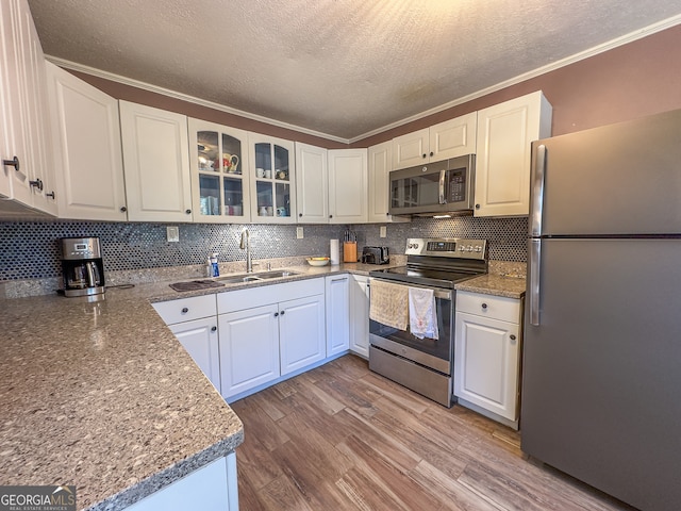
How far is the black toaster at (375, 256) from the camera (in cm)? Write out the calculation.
Endpoints: (361, 256), (389, 256)
Actual size ≈ 29.0 cm
Size in pixels = 389 - 361 = 28 px
Focal length ≈ 280 px
Depth = focal length × actual size / size in pixels = 280 × 29.0 / 28 = 290.0 cm
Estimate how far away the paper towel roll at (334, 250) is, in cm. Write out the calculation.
Endpoints: (334, 238), (335, 265)
Actual size ≈ 29.1 cm
Size in pixels = √((335 - 334)² + (265 - 238)²) = 27 px
Depth = focal length × actual size / size in pixels = 280 × 29.1 / 27 = 301.8 cm
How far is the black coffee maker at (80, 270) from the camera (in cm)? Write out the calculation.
Endpoints: (82, 237), (82, 296)
Actual size ≈ 35.7 cm
Size in pixels = 296 - 237 = 59 px
Depth = focal length × actual size / size in pixels = 280 × 35.7 / 59 = 169.4 cm
